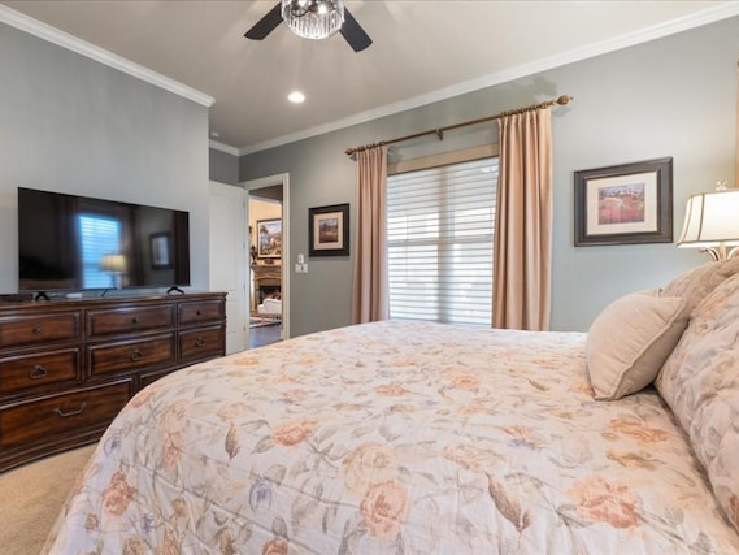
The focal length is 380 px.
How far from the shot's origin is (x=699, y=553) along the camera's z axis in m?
0.50

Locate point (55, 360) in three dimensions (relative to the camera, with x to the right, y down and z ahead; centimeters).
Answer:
(-186, 49, 214)

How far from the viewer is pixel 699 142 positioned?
252cm

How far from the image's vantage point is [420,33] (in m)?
2.59

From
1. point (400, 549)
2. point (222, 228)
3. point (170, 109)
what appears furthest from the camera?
point (222, 228)

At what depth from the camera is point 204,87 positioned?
3262 millimetres

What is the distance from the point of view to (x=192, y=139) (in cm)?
340

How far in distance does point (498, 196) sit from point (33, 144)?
3.34 m

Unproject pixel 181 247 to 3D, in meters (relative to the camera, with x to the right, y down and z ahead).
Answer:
(-1.60, -0.25, 3.12)

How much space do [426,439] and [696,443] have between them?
0.44 metres

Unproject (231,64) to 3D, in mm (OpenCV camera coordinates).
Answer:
(-1080, -1662, 2901)

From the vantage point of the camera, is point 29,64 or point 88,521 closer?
point 88,521

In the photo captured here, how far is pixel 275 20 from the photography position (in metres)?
1.95

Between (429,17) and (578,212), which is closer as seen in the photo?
(429,17)

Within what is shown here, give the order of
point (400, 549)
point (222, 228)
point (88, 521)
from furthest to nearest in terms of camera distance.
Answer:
1. point (222, 228)
2. point (88, 521)
3. point (400, 549)

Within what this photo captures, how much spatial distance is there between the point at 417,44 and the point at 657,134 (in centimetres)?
173

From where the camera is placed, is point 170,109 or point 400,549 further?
point 170,109

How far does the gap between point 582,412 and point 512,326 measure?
7.11 ft

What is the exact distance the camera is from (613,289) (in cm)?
277

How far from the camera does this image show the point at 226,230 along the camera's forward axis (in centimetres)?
450

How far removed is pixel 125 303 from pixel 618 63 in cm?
379

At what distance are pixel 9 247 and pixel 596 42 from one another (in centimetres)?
419

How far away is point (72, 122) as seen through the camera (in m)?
2.60
